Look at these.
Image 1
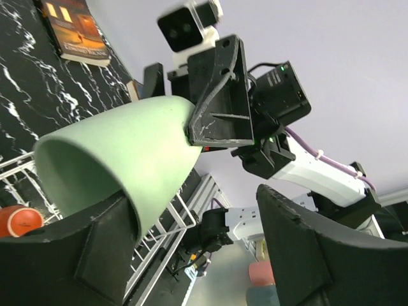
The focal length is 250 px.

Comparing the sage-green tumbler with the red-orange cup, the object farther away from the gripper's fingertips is the red-orange cup.
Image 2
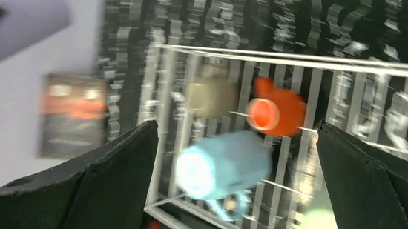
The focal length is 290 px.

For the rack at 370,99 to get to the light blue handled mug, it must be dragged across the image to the left.
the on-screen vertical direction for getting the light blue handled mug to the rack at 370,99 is up
